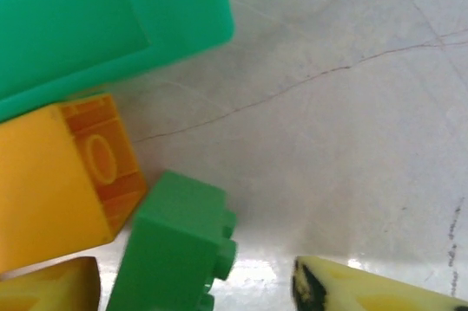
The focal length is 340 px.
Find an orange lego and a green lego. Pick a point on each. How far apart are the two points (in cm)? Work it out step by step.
Orange lego: at (44, 185), depth ≈ 7.2 cm
Green lego: at (180, 248), depth ≈ 7.0 cm
Difference in the image plane ≈ 3.1 cm
Depth difference = 7.2 − 7.0 = 0.2 cm
Total distance = √(difference in the image plane² + depth difference²) = √(3.1² + 0.2²) = 3.1 cm
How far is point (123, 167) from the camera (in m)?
0.091
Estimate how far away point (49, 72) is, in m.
0.067
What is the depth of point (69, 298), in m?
0.073
